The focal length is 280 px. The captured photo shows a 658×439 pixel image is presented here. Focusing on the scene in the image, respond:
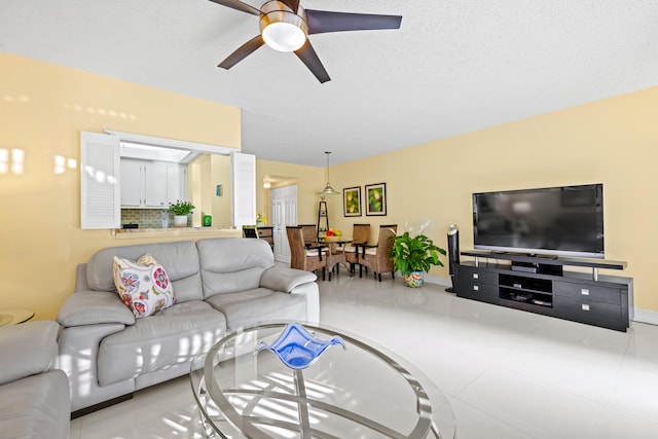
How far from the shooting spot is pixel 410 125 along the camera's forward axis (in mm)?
4148

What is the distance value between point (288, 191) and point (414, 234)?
11.6 ft

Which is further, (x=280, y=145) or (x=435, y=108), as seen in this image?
(x=280, y=145)

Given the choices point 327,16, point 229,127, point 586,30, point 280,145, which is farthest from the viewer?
point 280,145

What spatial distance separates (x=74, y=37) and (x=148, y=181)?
3.51m

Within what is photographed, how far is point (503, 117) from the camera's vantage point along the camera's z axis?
379 cm

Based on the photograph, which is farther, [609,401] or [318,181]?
[318,181]

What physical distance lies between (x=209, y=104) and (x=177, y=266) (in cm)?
191

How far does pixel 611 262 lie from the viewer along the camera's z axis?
295 cm

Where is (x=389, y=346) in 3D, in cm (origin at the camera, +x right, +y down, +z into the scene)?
(53, 112, 248)

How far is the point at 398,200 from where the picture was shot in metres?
5.54

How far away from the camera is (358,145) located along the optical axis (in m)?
5.23

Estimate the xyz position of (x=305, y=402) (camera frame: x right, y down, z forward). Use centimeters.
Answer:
(-11, 84, 130)

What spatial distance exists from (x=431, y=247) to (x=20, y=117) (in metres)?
4.83

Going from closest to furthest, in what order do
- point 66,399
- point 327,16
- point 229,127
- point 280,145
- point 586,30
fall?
point 66,399
point 327,16
point 586,30
point 229,127
point 280,145

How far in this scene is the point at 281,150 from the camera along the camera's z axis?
5609 millimetres

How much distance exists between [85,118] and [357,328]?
3.26 m

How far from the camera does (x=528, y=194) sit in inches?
140

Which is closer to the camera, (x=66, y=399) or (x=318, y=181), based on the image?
(x=66, y=399)

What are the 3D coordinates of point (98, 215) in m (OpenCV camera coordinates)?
(-2.10, -0.04, 2.57)

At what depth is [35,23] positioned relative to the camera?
6.33 feet

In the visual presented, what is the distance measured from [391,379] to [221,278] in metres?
1.90

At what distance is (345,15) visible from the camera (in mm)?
1576
